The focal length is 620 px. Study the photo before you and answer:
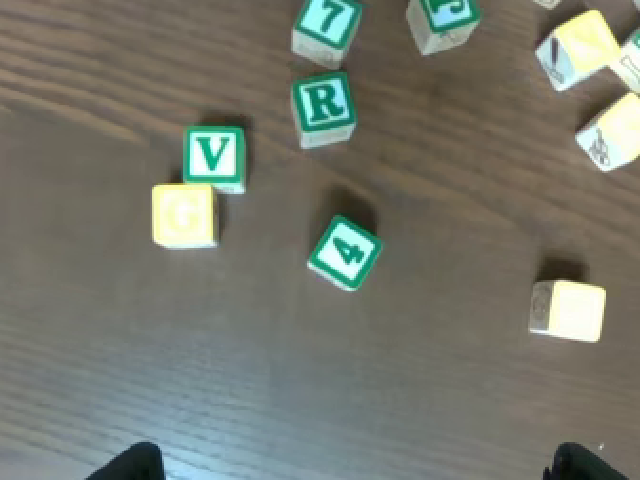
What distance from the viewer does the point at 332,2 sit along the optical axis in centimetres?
34.2

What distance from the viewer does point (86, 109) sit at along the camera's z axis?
1.176 ft

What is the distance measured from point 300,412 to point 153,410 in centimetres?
8.0

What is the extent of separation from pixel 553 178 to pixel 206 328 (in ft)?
0.73

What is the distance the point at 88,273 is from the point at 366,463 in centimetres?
18.8

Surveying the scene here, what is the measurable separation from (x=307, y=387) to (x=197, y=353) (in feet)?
0.21

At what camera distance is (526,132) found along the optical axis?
1.217ft

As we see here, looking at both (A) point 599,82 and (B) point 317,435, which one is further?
(A) point 599,82

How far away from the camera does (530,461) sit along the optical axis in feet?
1.15

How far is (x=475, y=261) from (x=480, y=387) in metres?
0.07

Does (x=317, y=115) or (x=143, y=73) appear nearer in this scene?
(x=317, y=115)

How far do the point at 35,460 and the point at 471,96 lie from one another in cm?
32.1

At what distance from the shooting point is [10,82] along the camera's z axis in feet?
1.17

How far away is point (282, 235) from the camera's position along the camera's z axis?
1.169ft

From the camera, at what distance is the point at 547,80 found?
375 mm

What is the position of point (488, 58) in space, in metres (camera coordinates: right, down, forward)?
(0.103, -0.111, 0.375)

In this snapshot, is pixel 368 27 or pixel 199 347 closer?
pixel 199 347

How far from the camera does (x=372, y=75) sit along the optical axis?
0.37m

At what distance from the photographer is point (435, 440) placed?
1.142 ft

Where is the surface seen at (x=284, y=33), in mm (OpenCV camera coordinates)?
(-20, -122, 370)

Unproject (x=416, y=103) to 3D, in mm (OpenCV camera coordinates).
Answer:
(58, -81, 369)
